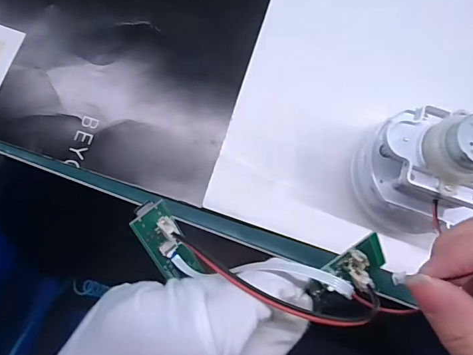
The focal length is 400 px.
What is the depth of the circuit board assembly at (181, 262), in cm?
16.9
